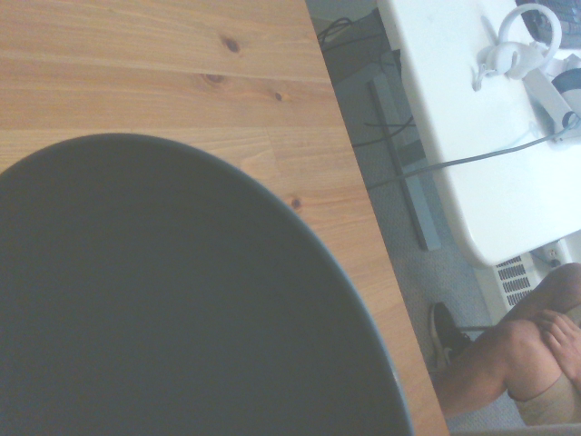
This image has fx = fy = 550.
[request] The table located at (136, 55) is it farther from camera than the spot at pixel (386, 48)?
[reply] No
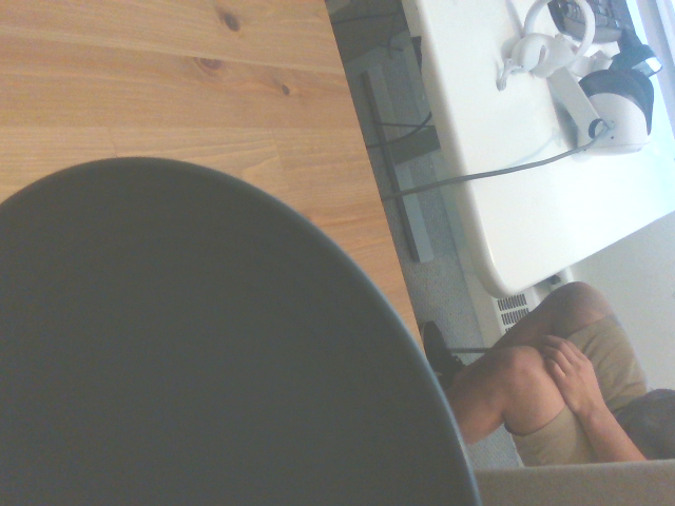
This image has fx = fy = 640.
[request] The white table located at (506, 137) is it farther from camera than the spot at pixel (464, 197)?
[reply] Yes
